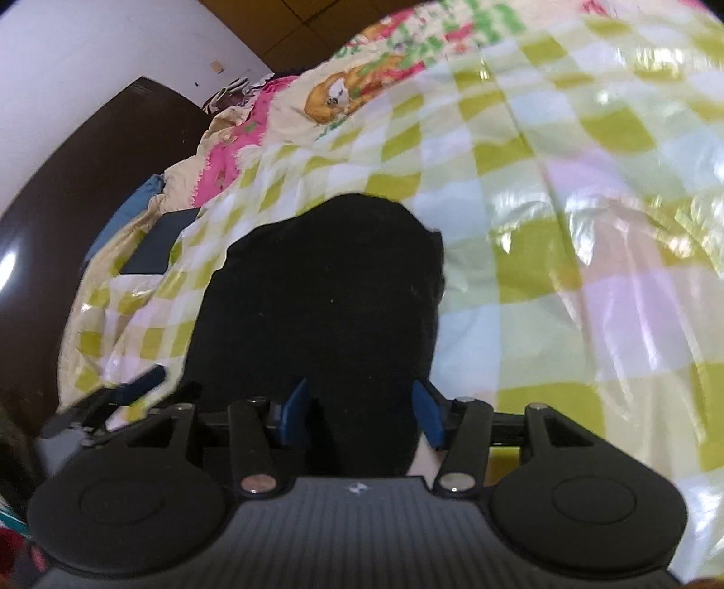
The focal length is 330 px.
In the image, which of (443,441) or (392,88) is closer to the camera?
(443,441)

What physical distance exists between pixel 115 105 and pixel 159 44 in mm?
632

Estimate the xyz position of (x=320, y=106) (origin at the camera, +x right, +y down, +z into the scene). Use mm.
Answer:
(-78, -416, 641)

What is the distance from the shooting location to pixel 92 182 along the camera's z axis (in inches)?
32.67

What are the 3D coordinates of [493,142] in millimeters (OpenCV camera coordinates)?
(122, -140, 260)

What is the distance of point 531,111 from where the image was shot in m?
0.25

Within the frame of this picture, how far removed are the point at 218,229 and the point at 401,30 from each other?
701mm

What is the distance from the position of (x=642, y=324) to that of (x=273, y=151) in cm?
60.7

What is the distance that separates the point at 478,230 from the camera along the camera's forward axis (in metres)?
0.22

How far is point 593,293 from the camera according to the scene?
0.495 feet

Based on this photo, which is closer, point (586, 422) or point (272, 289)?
point (586, 422)

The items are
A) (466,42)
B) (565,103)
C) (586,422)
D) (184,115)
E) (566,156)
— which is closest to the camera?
(586,422)

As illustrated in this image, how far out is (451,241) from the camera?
0.751ft

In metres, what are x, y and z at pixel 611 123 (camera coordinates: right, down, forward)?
(0.212, -0.147, 0.191)

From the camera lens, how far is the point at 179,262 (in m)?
0.57

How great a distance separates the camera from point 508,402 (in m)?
0.15

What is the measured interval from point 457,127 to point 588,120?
138 millimetres

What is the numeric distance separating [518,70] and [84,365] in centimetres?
94.7

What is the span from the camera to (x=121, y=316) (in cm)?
57.1

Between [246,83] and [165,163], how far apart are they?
0.66 meters

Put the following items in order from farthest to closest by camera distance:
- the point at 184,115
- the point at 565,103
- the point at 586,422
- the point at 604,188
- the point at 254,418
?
1. the point at 184,115
2. the point at 565,103
3. the point at 604,188
4. the point at 586,422
5. the point at 254,418

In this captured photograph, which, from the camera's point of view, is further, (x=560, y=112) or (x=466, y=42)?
(x=466, y=42)

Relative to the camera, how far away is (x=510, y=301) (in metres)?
0.18
